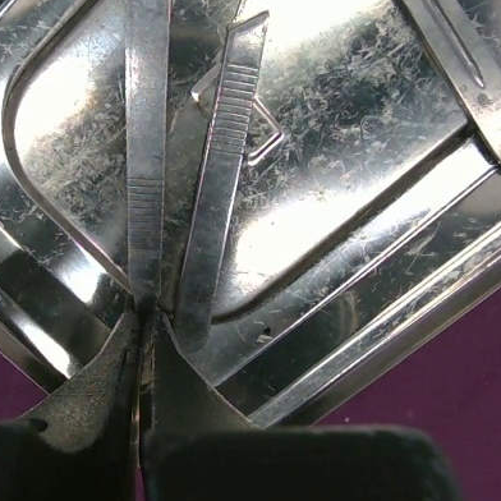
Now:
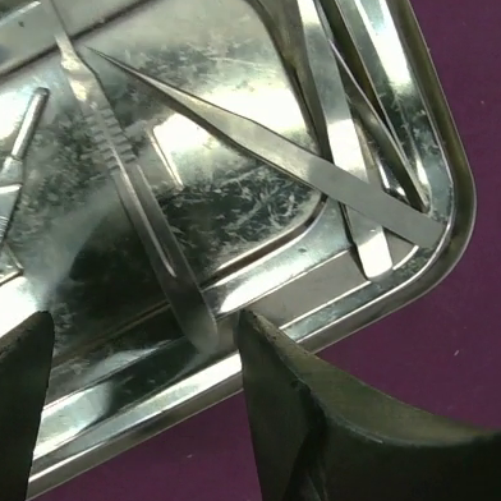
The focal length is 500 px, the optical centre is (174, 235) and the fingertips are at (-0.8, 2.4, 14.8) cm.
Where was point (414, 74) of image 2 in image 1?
out of view
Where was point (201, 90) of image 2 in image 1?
out of view
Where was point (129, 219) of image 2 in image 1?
[412, 23]
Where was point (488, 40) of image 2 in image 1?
out of view
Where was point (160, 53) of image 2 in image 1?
out of view
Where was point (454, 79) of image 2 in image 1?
out of view
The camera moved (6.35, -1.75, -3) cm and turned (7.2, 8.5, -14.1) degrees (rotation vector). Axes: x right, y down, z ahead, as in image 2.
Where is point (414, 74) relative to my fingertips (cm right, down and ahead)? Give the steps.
In image 1: out of view, so can't triangulate
Estimated depth ≈ 16.3 cm
Right of the camera = (x − centre x) × depth ÷ focal length = (414 − 174) × 16.3 ÷ 500 = 7.8 cm
Down from the camera = (y − centre y) × depth ÷ focal length = (74 − 235) × 16.3 ÷ 500 = -5.2 cm
Offset = (right, down, depth) − fingertips = (7.8, -5.2, 16.3) − (-0.8, 2.4, 14.8) = (8.6, -7.6, 1.5) cm
Between the fingers? no
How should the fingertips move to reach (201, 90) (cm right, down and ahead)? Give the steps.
In image 1: out of view, so can't triangulate
Estimated depth ≈ 16.0 cm
Right of the camera = (x − centre x) × depth ÷ focal length = (201 − 174) × 16.0 ÷ 500 = 0.9 cm
Down from the camera = (y − centre y) × depth ÷ focal length = (90 − 235) × 16.0 ÷ 500 = -4.6 cm
Offset = (right, down, depth) − fingertips = (0.9, -4.6, 16.0) − (-0.8, 2.4, 14.8) = (1.7, -7.0, 1.2) cm
Between the fingers? no
